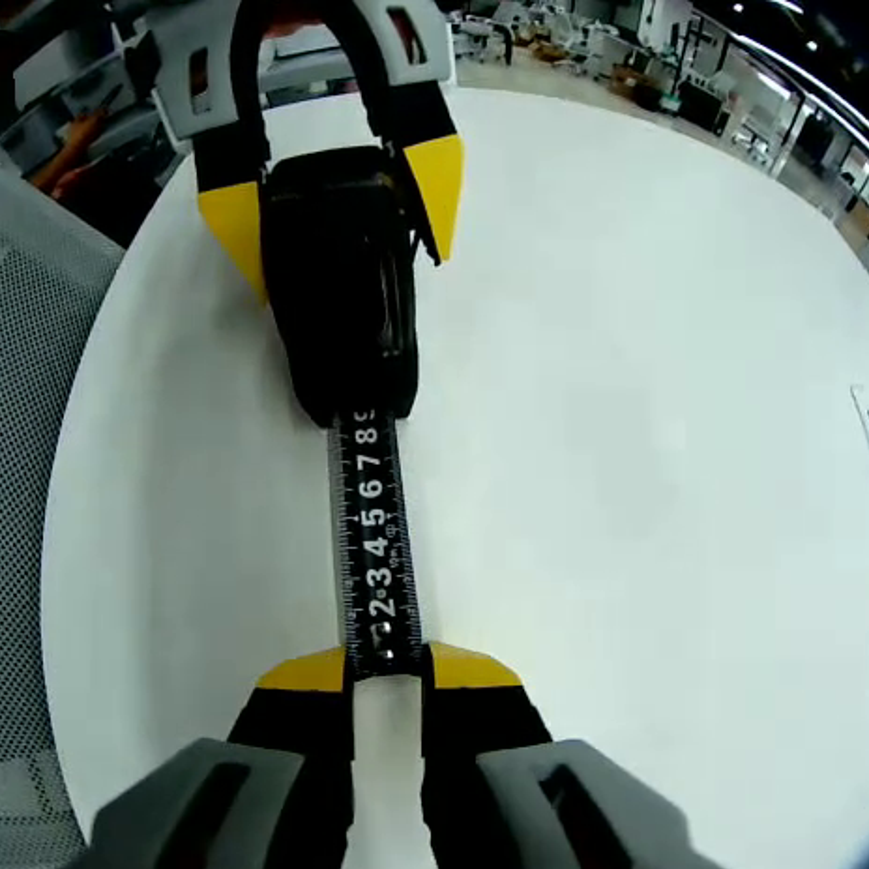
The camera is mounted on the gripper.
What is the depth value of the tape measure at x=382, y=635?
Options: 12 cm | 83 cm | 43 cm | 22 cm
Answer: 12 cm
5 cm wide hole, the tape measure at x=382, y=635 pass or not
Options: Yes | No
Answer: Yes
